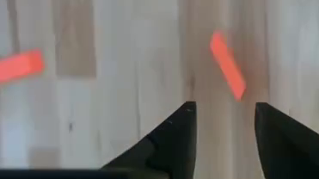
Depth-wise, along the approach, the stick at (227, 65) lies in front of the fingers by 13.5 cm.
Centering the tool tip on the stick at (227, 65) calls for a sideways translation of 1.3 cm right.
